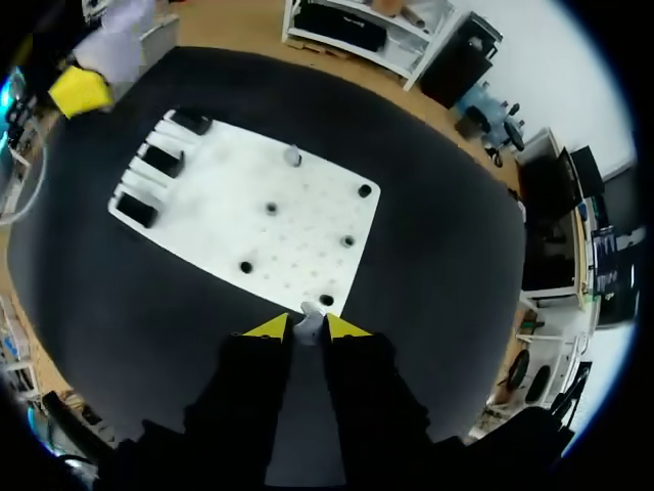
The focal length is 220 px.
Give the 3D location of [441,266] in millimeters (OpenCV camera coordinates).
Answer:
(164, 36, 242)

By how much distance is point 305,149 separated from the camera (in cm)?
23.7

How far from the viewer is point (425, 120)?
1347 mm

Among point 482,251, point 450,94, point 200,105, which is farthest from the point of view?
point 450,94

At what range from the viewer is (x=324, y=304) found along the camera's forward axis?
0.201 metres

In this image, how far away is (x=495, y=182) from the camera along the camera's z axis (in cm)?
30.9

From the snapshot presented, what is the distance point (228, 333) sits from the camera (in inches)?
7.31

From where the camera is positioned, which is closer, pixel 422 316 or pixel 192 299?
pixel 192 299

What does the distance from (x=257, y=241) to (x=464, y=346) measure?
1.027ft

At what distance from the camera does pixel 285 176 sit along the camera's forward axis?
0.219 metres

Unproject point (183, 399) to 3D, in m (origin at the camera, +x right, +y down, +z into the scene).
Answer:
(-0.148, 0.182, 0.159)

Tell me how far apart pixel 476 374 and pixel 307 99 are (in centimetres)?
50.0

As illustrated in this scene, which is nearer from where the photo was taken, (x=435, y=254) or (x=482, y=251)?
(x=435, y=254)

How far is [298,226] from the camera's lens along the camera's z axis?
0.212 metres

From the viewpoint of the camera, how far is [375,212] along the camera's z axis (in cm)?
23.7

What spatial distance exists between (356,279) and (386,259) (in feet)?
0.141

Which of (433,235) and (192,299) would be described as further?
(433,235)

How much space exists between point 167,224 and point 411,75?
194.2cm

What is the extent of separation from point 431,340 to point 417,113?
67.41 inches

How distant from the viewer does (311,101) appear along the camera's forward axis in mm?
255

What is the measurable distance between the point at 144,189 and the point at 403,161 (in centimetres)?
32.6

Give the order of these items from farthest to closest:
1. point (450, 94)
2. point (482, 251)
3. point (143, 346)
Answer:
point (450, 94), point (482, 251), point (143, 346)

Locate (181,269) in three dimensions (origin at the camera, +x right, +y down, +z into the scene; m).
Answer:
(-0.134, 0.031, 0.188)
